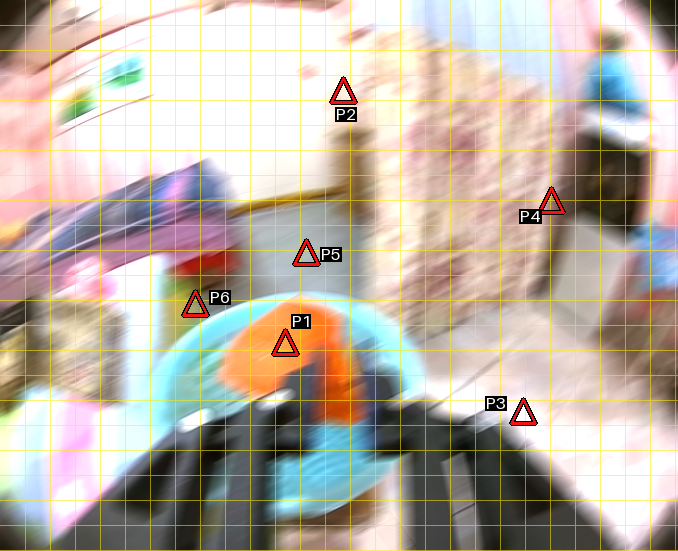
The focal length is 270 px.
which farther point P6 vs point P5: point P5
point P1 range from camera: 139mm
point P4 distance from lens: 773mm
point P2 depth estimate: 2309mm
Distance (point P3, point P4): 787mm
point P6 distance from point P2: 2664mm
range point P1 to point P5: 1527mm
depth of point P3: 619mm
